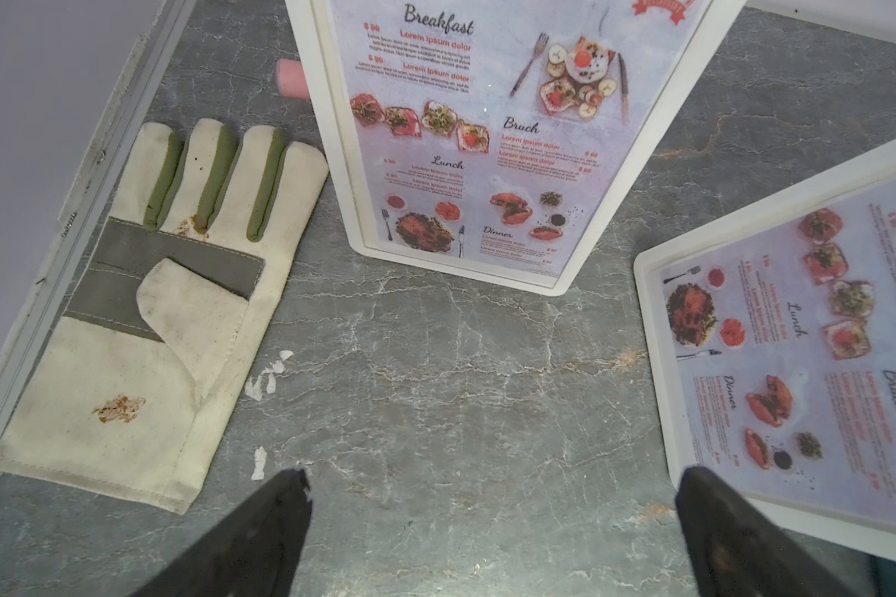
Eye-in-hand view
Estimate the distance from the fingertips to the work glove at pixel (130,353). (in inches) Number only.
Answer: 12
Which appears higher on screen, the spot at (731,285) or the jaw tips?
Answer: the spot at (731,285)
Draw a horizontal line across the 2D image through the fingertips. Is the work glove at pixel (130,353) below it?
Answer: no
